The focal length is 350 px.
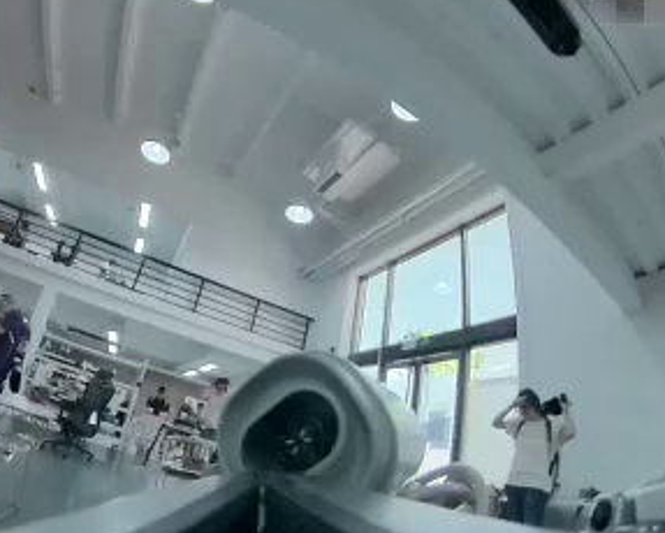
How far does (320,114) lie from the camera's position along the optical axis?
5481 millimetres

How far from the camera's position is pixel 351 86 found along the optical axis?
497.7 cm

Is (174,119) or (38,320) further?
(174,119)

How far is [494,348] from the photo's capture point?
416.6 centimetres

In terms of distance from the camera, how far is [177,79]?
5277mm

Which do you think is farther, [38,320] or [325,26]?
[38,320]

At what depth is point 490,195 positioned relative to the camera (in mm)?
4708

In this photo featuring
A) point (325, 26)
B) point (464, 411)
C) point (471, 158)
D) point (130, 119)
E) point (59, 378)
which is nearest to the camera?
point (325, 26)

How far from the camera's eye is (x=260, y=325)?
671.8 centimetres

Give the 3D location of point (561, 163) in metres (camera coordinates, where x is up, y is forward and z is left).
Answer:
(0.570, 1.797, -1.254)

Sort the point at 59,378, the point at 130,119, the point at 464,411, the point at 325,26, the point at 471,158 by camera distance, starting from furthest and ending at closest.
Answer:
the point at 130,119 → the point at 59,378 → the point at 464,411 → the point at 471,158 → the point at 325,26

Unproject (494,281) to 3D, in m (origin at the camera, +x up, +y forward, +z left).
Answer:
(-0.167, 4.502, -2.112)

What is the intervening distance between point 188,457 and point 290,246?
551.3cm

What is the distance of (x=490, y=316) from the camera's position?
4.346 m

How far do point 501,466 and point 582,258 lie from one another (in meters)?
2.439

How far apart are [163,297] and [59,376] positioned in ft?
7.885

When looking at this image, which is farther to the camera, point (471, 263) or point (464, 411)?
point (471, 263)

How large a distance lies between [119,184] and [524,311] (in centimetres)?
688.6

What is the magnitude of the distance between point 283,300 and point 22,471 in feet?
18.826

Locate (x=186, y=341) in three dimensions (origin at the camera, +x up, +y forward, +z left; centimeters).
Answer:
(-146.9, 634.0, 284.3)

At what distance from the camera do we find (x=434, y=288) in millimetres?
5368

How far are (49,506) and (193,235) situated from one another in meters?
5.629

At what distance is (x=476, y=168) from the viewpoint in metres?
4.713
